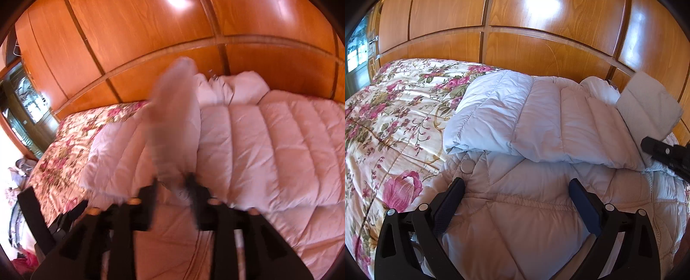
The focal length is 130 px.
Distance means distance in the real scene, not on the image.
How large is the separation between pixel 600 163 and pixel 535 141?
0.06 meters

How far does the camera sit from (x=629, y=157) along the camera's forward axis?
107mm

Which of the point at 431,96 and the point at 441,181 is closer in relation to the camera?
the point at 441,181

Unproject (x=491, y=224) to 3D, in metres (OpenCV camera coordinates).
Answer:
(-0.018, 0.056, 0.080)

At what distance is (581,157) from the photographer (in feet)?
0.34

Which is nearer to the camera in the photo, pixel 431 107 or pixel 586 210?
pixel 586 210

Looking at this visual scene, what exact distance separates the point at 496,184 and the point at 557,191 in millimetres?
49

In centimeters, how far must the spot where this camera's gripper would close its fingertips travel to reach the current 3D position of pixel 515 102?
8.4

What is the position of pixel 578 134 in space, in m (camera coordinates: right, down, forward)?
(0.059, -0.010, 0.120)

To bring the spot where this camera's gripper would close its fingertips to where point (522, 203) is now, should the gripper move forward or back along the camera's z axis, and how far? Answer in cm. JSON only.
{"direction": "back", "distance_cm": 3.8}

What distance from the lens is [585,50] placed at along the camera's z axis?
0.27m

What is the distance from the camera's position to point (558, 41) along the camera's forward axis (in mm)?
270

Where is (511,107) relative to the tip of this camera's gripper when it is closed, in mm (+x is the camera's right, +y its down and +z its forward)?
(-7, -74, 8)

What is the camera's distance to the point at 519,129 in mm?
118

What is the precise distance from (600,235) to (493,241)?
0.215ft

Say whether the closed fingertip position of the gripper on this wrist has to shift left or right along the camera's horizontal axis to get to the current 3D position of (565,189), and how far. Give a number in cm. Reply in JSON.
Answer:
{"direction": "right", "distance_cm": 4.0}

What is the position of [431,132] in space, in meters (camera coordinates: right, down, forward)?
(-0.116, -0.016, 0.152)

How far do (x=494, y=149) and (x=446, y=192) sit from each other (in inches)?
2.03

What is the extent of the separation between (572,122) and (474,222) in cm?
12.9

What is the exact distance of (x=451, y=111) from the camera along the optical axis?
187mm

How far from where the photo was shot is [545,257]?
0.07 m

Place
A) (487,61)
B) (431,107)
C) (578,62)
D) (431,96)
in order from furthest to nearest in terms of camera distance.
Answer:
(487,61)
(578,62)
(431,96)
(431,107)

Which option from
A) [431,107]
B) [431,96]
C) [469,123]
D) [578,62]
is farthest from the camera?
[578,62]

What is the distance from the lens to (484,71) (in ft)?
0.96

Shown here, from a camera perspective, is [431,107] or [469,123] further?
[431,107]

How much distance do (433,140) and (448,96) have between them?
117mm

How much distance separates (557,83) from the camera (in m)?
0.22
